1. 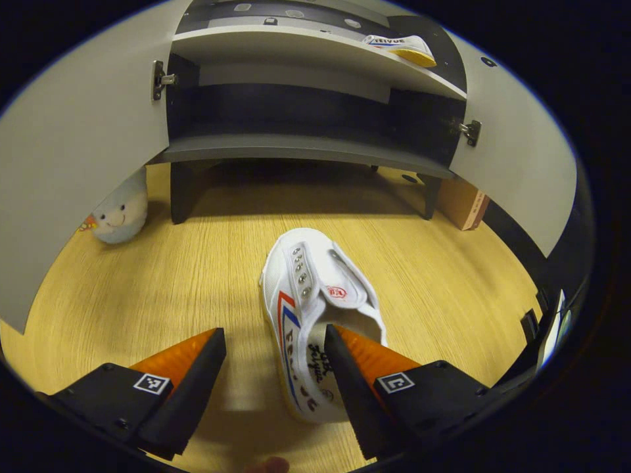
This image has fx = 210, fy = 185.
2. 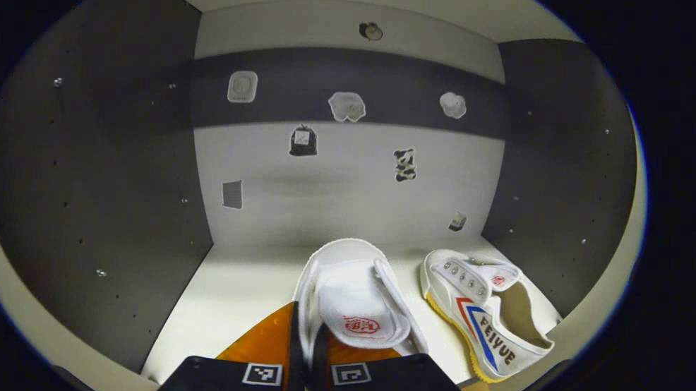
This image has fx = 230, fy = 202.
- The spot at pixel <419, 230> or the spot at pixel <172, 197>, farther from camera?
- The spot at pixel <419, 230>.
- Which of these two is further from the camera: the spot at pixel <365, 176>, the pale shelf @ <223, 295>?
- The spot at pixel <365, 176>.
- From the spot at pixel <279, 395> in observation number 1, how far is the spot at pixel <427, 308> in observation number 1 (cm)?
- 21.0 cm.
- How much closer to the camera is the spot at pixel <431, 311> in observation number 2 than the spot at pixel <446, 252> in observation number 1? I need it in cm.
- 11.2 cm.
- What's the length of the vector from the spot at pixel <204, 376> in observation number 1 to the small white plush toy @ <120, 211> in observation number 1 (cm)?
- 25.0 cm.
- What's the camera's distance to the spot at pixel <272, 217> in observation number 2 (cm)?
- 32.4 cm.
